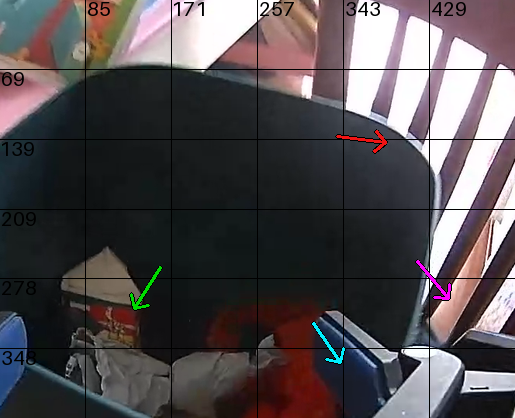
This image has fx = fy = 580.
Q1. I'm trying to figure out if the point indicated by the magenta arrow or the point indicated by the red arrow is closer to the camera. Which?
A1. The point indicated by the red arrow.

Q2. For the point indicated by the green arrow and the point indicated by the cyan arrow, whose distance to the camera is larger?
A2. The point indicated by the green arrow.

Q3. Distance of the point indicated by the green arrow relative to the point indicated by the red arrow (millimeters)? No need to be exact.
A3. 185 mm.

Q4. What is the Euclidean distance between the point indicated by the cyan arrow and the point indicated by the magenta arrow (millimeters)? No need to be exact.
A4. 504 mm.

